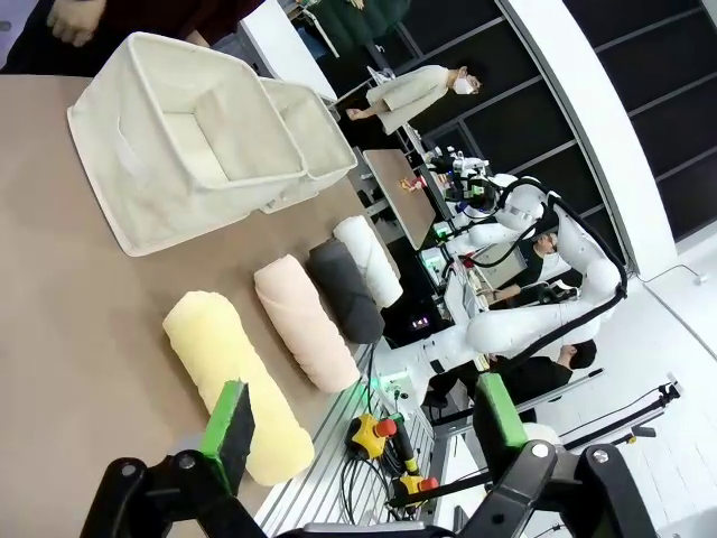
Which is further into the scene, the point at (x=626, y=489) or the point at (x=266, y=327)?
The point at (x=266, y=327) is more distant.
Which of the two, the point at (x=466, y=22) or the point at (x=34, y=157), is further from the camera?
The point at (x=466, y=22) is deeper.
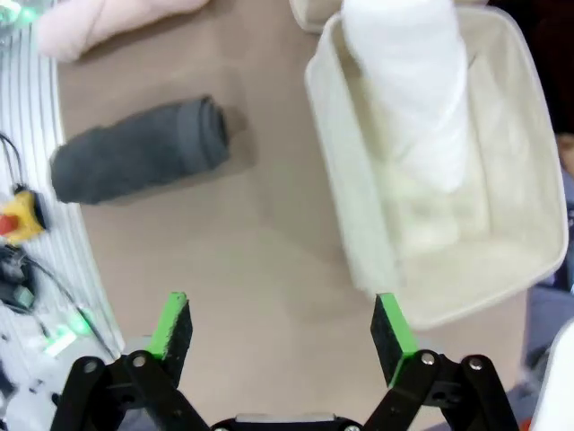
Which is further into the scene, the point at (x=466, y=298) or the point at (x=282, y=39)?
The point at (x=282, y=39) is more distant.
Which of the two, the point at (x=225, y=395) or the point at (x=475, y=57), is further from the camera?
The point at (x=225, y=395) is deeper.
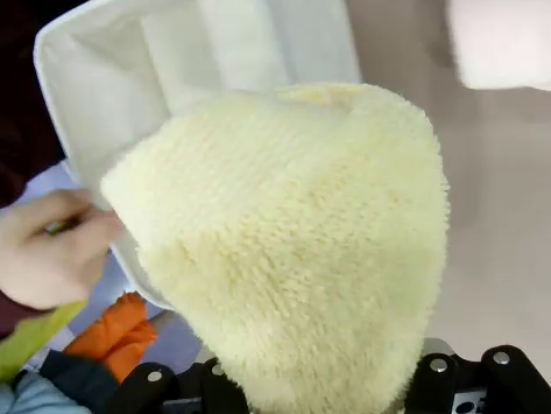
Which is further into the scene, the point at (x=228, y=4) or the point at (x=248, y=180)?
The point at (x=228, y=4) is more distant.
